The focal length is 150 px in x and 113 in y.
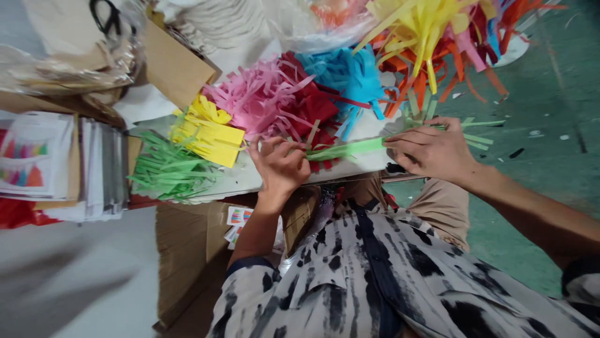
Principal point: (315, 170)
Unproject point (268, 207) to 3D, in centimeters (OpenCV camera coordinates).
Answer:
(-8.8, 9.4, 27.8)

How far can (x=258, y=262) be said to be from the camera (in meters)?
0.289

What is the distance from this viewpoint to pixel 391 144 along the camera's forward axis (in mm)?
274

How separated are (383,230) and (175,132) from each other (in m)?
0.639

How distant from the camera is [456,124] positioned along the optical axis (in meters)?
0.226

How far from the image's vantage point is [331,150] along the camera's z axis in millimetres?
315

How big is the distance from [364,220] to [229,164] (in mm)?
402

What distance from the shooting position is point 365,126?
1.037ft

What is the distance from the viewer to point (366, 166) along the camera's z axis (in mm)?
318

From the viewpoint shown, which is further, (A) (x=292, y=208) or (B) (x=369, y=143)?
(A) (x=292, y=208)

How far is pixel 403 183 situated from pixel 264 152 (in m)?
1.107

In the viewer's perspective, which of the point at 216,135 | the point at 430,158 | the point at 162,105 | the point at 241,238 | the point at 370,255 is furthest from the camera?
the point at 162,105

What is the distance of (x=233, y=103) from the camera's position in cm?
32.7

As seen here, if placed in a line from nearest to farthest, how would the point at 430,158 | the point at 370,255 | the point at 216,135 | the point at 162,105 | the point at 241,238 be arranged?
the point at 430,158, the point at 370,255, the point at 241,238, the point at 216,135, the point at 162,105

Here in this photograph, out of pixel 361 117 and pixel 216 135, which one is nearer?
pixel 361 117

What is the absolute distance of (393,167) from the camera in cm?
30.8

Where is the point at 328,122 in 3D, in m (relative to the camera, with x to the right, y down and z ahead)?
(0.030, -0.139, 0.326)

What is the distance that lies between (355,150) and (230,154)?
29.3 centimetres

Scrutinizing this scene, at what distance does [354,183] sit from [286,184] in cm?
38.4

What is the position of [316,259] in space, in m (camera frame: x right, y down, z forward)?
(0.003, 0.246, 0.306)

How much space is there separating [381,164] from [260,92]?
0.316 metres

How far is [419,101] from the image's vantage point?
0.288m

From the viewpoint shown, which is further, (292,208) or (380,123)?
(292,208)
